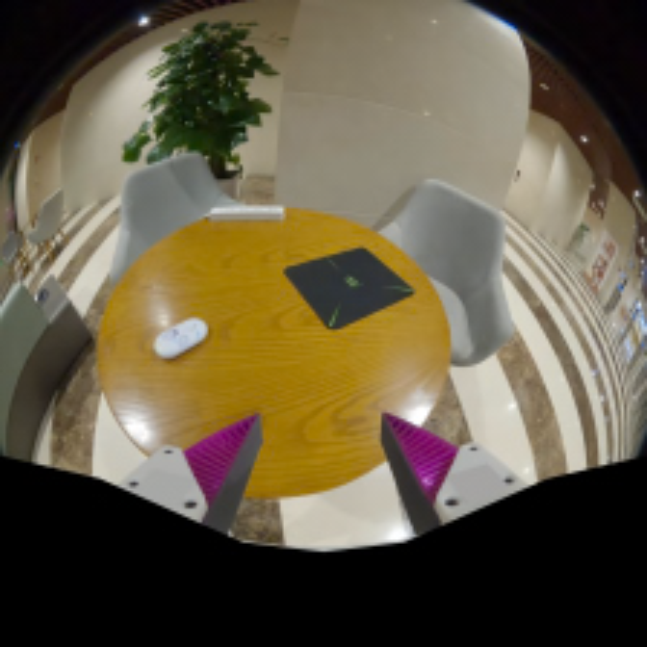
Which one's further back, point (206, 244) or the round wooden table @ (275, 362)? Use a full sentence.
Measured from the camera, the farther of point (206, 244) and the round wooden table @ (275, 362) is point (206, 244).
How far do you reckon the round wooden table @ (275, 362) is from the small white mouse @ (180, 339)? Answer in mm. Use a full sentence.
A straight line from the round wooden table @ (275, 362) to the small white mouse @ (180, 339) would be 171 mm long.
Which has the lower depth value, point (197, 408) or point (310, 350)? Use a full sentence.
Comparing how far point (197, 408) and point (310, 350) are from the camera, the nearer is point (197, 408).
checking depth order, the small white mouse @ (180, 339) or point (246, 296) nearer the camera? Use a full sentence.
Of the two, the small white mouse @ (180, 339) and point (246, 296), the one nearest the camera is the small white mouse @ (180, 339).
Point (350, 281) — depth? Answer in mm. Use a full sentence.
The distance between the lens and point (350, 281) is 564 mm.
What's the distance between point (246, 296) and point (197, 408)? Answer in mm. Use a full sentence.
From point (246, 296) to point (197, 408) it is 249 mm.
